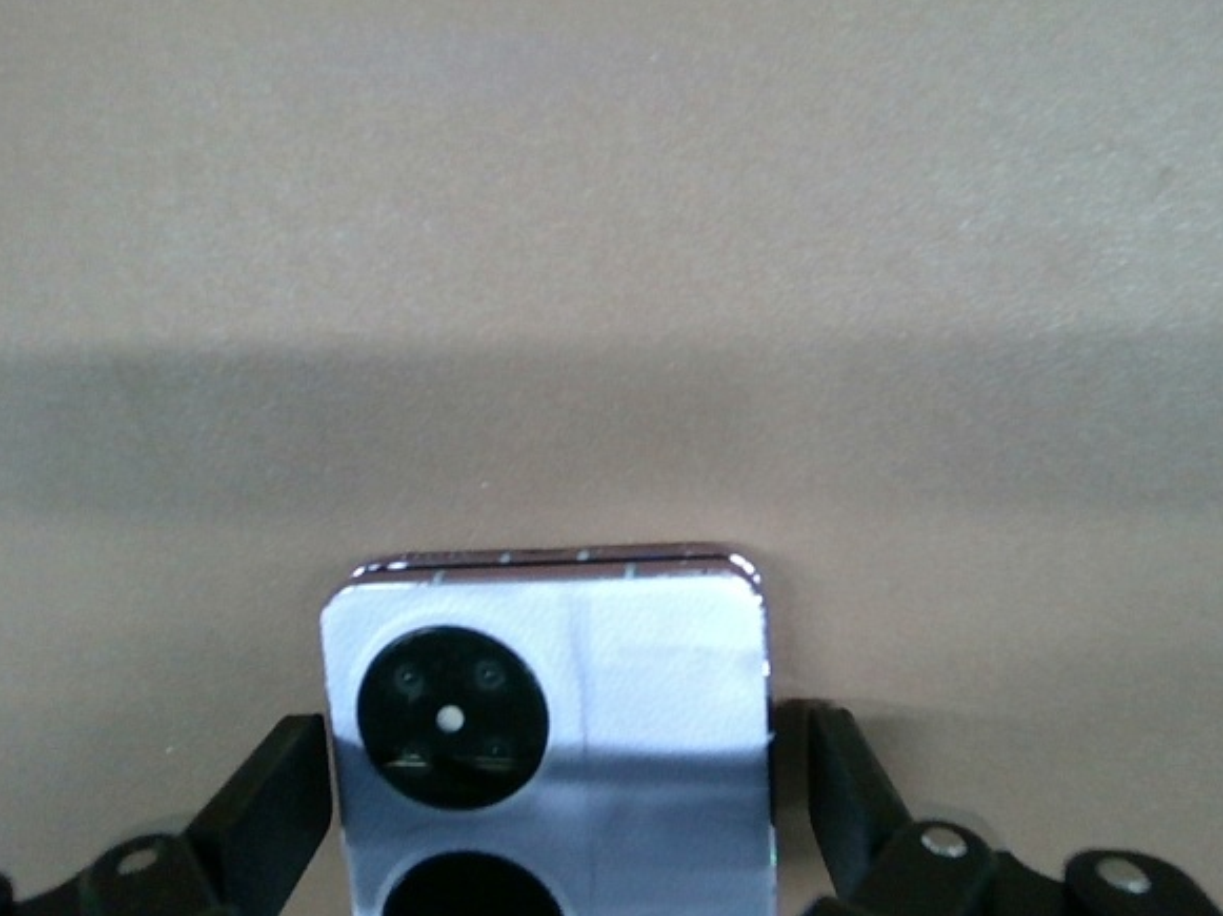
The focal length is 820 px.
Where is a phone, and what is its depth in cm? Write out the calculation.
Location: (550, 714)
Edge pixels: (334, 750), (770, 735)
Span in pixels = sqrt((770 - 334)^2 + (750 - 735)^2) = 436 px
Real span ≈ 7.1 cm
Depth = focal length * real span / span in pixels = 820 * 7.1 / 436 = 13.4 cm
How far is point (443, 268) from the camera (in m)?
0.140
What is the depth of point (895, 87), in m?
0.130
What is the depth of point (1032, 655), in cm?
14.0
